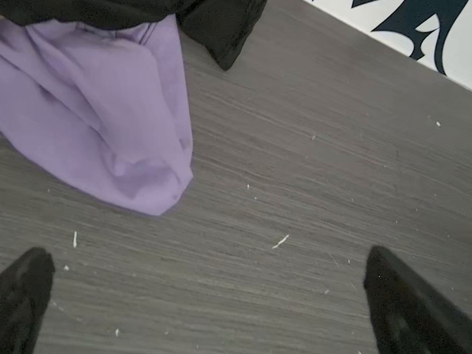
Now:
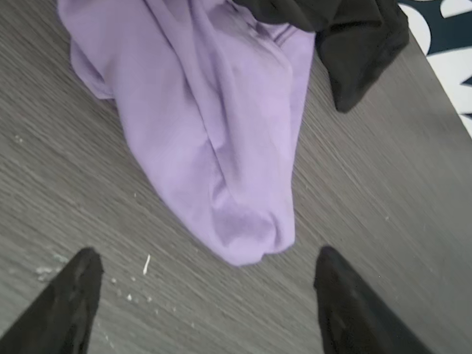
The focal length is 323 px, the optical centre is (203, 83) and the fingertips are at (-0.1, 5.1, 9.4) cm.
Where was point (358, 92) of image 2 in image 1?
[235, 48]
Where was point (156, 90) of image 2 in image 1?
[21, 103]
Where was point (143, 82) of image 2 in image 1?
[8, 101]
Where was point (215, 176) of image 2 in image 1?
[108, 151]
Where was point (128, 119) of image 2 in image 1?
[10, 134]
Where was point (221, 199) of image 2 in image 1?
[120, 167]
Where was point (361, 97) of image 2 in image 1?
[240, 51]
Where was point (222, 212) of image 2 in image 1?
[124, 176]
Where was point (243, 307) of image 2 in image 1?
[182, 249]
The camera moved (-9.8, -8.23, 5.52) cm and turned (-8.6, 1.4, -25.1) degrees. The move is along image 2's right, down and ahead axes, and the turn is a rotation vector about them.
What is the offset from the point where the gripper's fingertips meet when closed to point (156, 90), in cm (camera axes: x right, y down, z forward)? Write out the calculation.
In image 1: (21, 103)
Lens distortion: small
Corrected for the turn = (21, 103) rotated by (8.6, -1.4, 25.1) degrees = (27, -28)
Disparity in x = 27 − 156 = -129 px
Pixels from centre = 27 − 203 = -176 px
Depth = (focal length × move right − pixels from centre × move ahead) ÷ disparity = (323 × (-9.8) − (-176) × 5.52) ÷ (-129) = (-3165.4 − (-971.52)) ÷ (-129) = -2193.88 ÷ (-129) = 17.0 cm
Right of the camera = (x − centre x) × depth ÷ focal length = (156 − 203) × 17.0 ÷ 323 = -2.5 cm
Down from the camera = (y − centre y) × depth ÷ focal length = (90 − 83) × 17.0 ÷ 323 = 0.4 cm
From the fingertips = (right, down, depth) − fingertips = (-2.5, 0.4, 17.0) − (-0.1, 5.1, 9.4) = (-2.4, -4.7, 7.6) cm
Between the fingers? no
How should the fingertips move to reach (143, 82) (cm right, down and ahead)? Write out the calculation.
In image 1: (8, 101)
Lens distortion: small
Corrected for the turn = (8, 101) rotated by (8.6, -1.4, 25.1) degrees = (15, -36)
Disparity in x = 15 − 143 = -128 px
Pixels from centre = 15 − 203 = -188 px
Depth = (focal length × move right − pixels from centre × move ahead) ÷ disparity = (323 × (-9.8) − (-188) × 5.52) ÷ (-128) = (-3165.4 − (-1037.76)) ÷ (-128) = -2127.64 ÷ (-128) = 16.6 cm
Right of the camera = (x − centre x) × depth ÷ focal length = (143 − 203) × 16.6 ÷ 323 = -3.1 cm
Down from the camera = (y − centre y) × depth ÷ focal length = (82 − 83) × 16.6 ÷ 323 = -0.1 cm
From the fingertips = (right, down, depth) − fingertips = (-3.1, -0.1, 16.6) − (-0.1, 5.1, 9.4) = (-3.0, -5.2, 7.2) cm
Between the fingers? no
